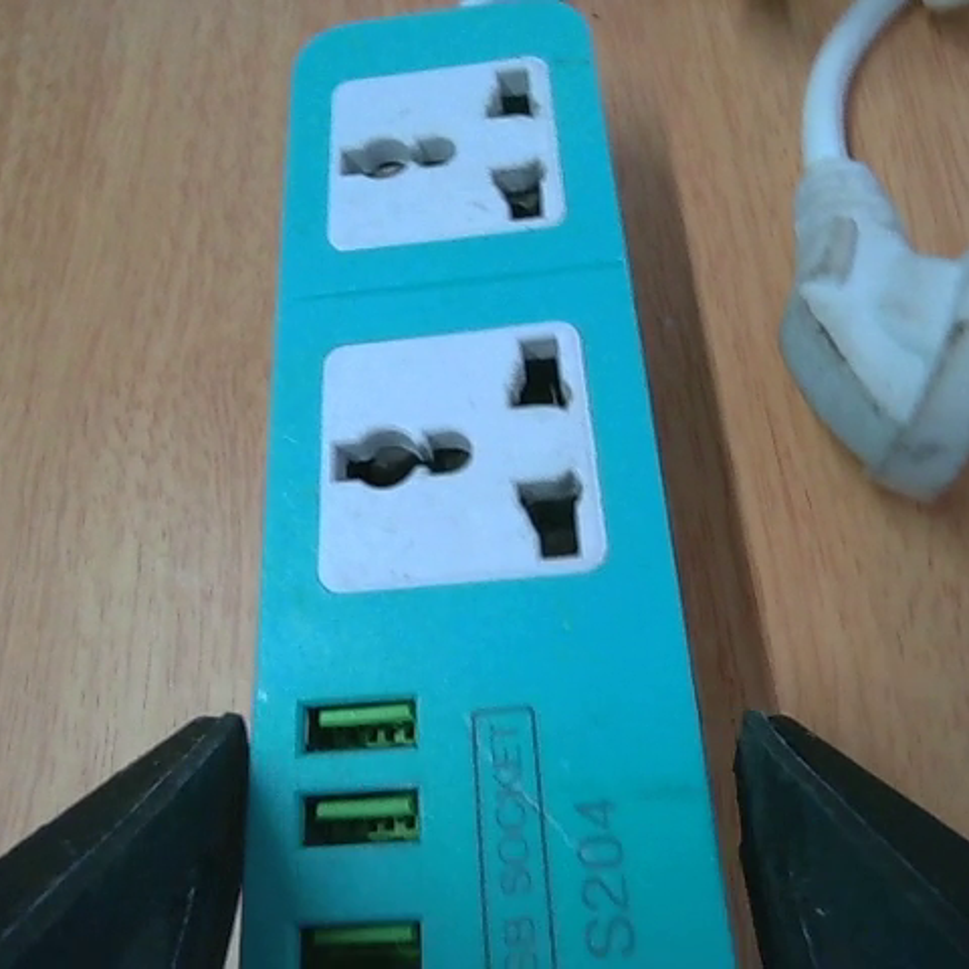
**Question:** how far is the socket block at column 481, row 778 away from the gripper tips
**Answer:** 1.3 centimetres

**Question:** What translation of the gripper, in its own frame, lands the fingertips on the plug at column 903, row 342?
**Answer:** 5.2 centimetres right, 4.4 centimetres up, 2.7 centimetres forward

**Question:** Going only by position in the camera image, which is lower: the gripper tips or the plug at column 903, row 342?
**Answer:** the gripper tips

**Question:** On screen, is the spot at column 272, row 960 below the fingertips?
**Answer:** yes

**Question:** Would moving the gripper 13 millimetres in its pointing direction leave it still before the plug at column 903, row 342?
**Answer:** yes

